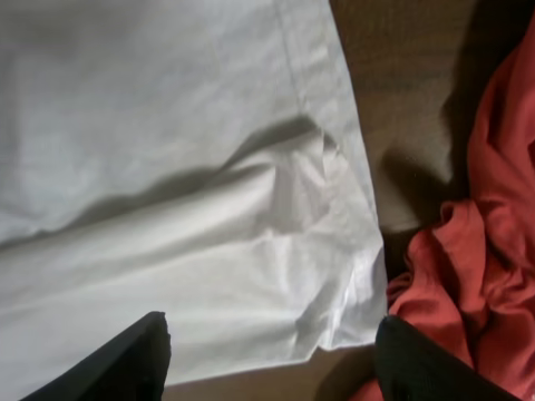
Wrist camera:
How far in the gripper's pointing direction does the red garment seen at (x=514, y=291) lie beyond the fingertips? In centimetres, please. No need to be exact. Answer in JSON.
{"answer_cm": 7}
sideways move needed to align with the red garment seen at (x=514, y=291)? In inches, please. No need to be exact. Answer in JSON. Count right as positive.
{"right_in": 5}
